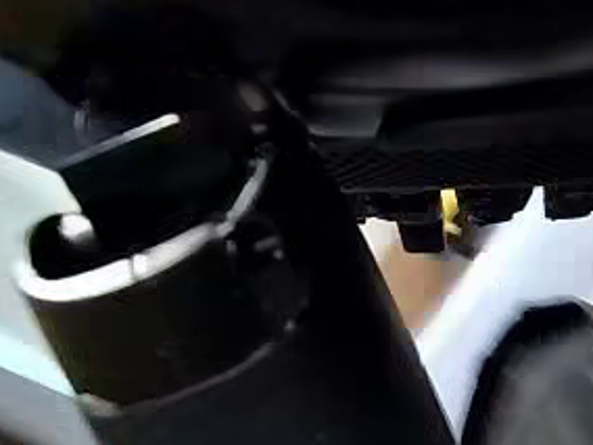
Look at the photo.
Taking depth into account, the point at column 195, row 393 and the point at column 69, row 143 are 26 mm apart.
The point at column 502, row 19 is at a depth of 58 mm.
The camera is separated from the point at column 222, row 349 by 63 mm.
The point at column 303, row 418 sits 67 mm from the camera.
Measured from the camera, the point at column 439, row 138 is 75 mm away.
Measured from the camera, the point at column 195, row 393 is 65 mm away.
The camera's distance to the point at column 339, row 80 comes out to 66 mm.
Between the point at column 439, row 138 and the point at column 502, row 19, the distance is 19 mm.
